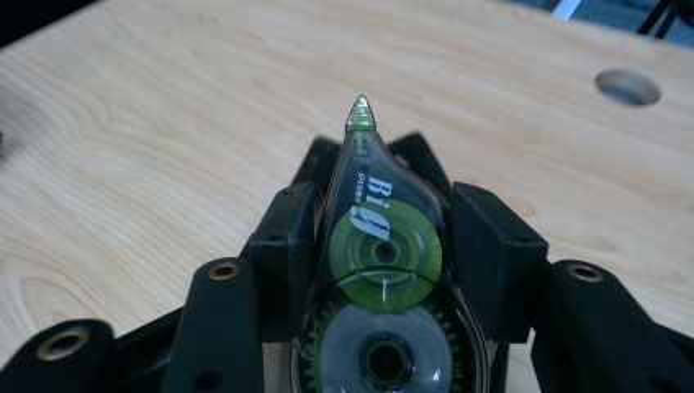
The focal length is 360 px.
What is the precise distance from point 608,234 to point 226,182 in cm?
25.9

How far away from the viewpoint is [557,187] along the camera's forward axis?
0.807 feet

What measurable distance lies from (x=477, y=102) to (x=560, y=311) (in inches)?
10.49

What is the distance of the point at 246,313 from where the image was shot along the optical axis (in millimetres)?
58

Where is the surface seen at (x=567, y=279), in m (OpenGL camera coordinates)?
(0.042, -0.016, -0.067)

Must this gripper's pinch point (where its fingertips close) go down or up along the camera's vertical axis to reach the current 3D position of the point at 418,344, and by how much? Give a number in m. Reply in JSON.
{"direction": "down", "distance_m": 0.027}

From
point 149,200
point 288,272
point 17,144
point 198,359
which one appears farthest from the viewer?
point 17,144

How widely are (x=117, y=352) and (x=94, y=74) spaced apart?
38.3cm

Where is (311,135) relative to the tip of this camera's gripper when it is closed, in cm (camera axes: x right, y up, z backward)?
(-3.6, 5.8, -17.2)

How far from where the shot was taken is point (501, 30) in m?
0.357

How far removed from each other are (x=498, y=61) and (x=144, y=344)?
354 mm

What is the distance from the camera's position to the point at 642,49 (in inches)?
12.93

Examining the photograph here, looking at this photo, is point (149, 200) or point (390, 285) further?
point (149, 200)

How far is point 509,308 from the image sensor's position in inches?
2.96

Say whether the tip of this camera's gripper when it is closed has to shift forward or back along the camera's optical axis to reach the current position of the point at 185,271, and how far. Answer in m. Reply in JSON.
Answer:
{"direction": "forward", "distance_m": 0.109}

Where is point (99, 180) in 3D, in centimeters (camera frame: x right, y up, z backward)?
(-18.7, 1.3, -26.7)

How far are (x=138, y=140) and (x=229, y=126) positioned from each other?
7.6 centimetres

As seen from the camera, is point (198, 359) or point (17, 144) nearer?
point (198, 359)

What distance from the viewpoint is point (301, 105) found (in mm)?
305

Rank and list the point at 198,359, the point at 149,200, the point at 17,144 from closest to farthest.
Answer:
the point at 198,359 → the point at 149,200 → the point at 17,144

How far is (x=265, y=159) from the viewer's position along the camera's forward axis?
0.272 m

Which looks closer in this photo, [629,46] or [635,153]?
[635,153]

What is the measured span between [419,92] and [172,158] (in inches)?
8.32

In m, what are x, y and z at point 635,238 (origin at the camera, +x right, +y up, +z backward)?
(0.182, -0.026, -0.221)

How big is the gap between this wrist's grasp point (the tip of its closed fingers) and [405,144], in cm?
8.4

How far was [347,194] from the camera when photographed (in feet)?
0.308

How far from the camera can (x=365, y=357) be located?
0.084m
